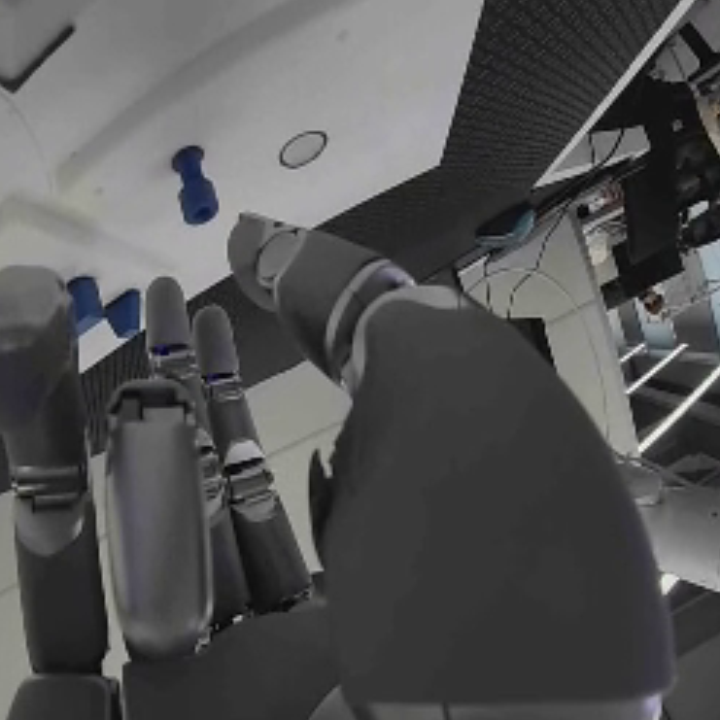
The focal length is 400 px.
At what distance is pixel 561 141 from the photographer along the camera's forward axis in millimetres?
336

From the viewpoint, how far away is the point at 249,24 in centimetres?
9.4

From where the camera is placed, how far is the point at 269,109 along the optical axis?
13.3 cm

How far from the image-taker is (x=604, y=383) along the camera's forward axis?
51.18 inches

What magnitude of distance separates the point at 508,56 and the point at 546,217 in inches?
22.45

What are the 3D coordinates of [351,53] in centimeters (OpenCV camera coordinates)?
(-0.2, -9.0, 12.8)

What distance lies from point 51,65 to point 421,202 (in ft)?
1.03

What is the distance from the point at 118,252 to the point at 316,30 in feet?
0.40

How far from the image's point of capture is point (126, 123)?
0.10 m

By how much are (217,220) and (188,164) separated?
6.6cm

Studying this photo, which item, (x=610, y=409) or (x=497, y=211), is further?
(x=610, y=409)

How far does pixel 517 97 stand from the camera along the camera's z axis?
0.22 m

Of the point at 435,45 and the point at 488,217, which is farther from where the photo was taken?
the point at 488,217

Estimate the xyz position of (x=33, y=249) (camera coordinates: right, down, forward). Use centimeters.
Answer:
(-12.9, -3.7, 12.0)

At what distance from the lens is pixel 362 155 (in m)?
0.20

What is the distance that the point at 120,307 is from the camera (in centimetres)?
19.5

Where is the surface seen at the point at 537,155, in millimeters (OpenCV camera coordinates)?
(180, -164, 355)

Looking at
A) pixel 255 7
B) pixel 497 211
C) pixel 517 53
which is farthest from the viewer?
pixel 497 211

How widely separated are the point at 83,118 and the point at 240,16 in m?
0.05

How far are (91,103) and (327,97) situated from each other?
0.09 m

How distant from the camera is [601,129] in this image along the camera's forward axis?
52.2 cm

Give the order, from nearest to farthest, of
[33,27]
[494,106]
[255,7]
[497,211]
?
[33,27]
[255,7]
[494,106]
[497,211]
